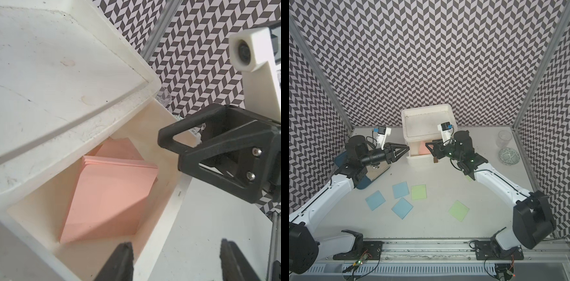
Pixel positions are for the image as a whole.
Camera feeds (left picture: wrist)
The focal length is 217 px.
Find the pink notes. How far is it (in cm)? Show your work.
Position in the image: (111, 193)
Opposite edges: (97, 239), (128, 139)
Apparent size = √((128 − 97)² + (239 − 139)²) = 105 px
Physical size ≈ 12.5 cm
Depth = focal length × physical size / apparent size = 217 × 12.5 / 105 = 25.8 cm
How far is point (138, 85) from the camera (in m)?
0.303
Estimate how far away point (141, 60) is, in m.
0.335
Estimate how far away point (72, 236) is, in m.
0.217
